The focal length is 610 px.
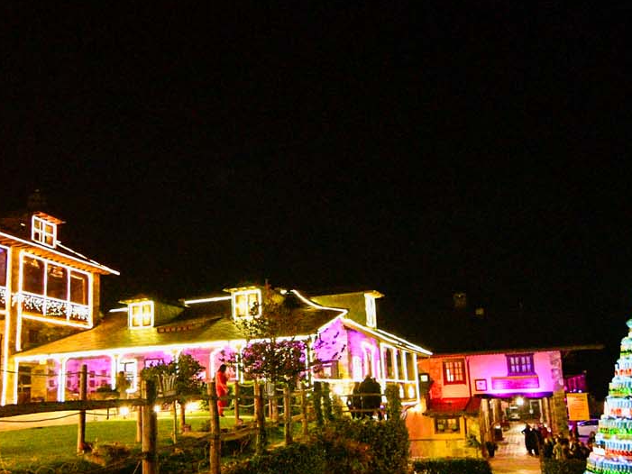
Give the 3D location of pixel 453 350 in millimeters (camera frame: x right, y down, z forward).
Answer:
(8002, 6783, 35865)

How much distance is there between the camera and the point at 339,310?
75.1 feet

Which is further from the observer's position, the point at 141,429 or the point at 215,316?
the point at 215,316

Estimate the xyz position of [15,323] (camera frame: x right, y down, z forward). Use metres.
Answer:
(-11.73, 3.44, 23.27)

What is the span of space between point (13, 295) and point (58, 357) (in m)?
2.95

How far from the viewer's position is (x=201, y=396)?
954 cm

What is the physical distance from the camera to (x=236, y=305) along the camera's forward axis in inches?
947

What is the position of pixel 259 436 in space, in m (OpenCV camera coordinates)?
(-0.85, 2.96, 8.82)

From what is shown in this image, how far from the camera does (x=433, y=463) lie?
2126cm

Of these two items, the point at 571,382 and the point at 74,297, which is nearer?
the point at 74,297

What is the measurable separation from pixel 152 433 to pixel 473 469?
17393 mm

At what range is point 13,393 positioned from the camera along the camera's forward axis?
72.0 ft

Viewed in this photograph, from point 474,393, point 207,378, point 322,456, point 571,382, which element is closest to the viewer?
point 322,456

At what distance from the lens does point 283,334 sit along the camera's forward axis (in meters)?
17.4

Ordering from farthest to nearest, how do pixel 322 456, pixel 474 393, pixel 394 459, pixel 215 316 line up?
pixel 474 393 → pixel 215 316 → pixel 394 459 → pixel 322 456

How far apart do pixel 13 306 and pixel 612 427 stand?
2136cm

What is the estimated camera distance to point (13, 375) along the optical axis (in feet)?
73.9

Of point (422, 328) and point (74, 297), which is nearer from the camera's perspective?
point (74, 297)

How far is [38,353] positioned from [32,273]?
150 inches

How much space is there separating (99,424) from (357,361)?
1188 centimetres

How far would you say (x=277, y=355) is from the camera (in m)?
15.3

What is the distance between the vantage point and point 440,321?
39919 mm

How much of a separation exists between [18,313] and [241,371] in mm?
11998
